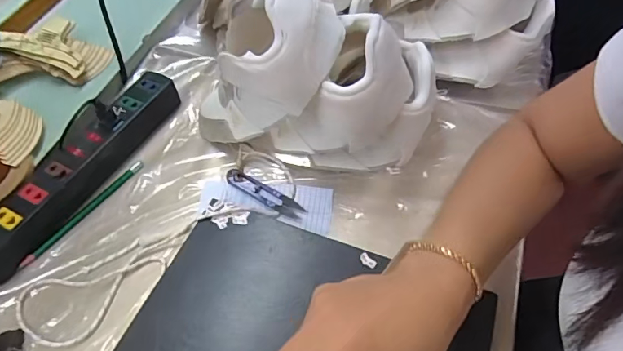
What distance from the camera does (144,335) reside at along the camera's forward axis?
40.7cm

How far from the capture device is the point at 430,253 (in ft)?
1.026

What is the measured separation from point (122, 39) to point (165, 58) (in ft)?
2.501

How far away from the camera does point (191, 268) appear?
443 mm

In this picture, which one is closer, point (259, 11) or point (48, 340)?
point (48, 340)

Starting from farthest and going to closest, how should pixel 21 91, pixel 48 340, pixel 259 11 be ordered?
pixel 21 91, pixel 259 11, pixel 48 340

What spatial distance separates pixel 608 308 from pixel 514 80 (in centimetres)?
39.0

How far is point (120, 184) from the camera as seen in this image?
53.9 centimetres

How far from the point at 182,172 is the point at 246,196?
91 mm

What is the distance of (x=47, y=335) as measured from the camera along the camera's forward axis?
43.5cm

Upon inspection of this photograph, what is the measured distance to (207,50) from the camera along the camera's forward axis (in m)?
0.680

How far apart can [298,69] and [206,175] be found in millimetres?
185

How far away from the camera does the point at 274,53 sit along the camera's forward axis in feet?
1.378

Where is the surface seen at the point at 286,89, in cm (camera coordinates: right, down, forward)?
(-2.4, -8.2, 43.4)

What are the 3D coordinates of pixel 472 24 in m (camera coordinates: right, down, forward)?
(0.187, -0.175, 0.531)

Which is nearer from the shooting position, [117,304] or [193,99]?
[117,304]

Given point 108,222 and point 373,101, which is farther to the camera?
point 108,222

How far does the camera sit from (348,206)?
500 mm

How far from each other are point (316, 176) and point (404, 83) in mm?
139

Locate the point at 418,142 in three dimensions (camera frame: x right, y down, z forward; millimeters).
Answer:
(126, -39, 537)

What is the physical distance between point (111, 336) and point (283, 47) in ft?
1.035

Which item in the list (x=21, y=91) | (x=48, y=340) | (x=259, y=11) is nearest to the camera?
(x=48, y=340)

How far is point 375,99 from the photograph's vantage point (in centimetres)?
45.3
